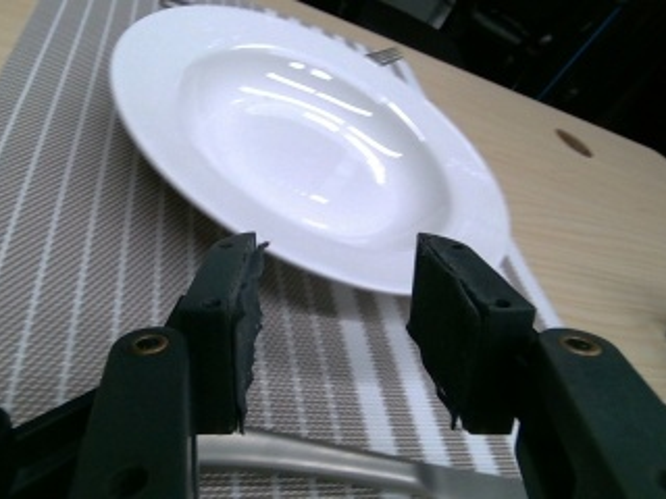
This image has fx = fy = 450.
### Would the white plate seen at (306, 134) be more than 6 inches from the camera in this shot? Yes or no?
yes

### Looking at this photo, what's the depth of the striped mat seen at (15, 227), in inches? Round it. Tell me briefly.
Close to 6 inches.

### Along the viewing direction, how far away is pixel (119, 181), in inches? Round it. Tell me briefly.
7 inches, roughly.

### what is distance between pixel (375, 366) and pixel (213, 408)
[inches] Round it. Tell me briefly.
I get 5 inches.

